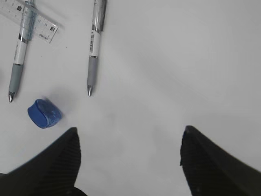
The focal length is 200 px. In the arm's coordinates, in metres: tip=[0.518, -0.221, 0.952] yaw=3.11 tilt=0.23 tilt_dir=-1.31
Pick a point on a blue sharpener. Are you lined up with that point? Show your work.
Blue sharpener: at (44, 114)
Spot straight below the gripper: (134, 84)
Error right in the image ≈ -0.115 m
Error up in the image ≈ -0.033 m
Image right, in the arm's axes = (cos(yaw), sin(yaw)) = (cos(3.11), sin(3.11)) = (-1.000, 0.032)
Image up, in the arm's axes = (-sin(yaw), cos(yaw)) = (-0.032, -1.000)
Move = error right · image right + error up · image up = -0.115 · (-1.000, 0.032) + (-0.033) · (-0.032, -1.000) = (0.116, 0.029) m
New position = tip + move = (0.518, -0.221) + (0.116, 0.029) = (0.634, -0.192) m
Distance to move = √(0.116² + 0.029²) = 0.120 m
Lined up (within 0.02 m)? 0.120 ≥ 0.02, so no
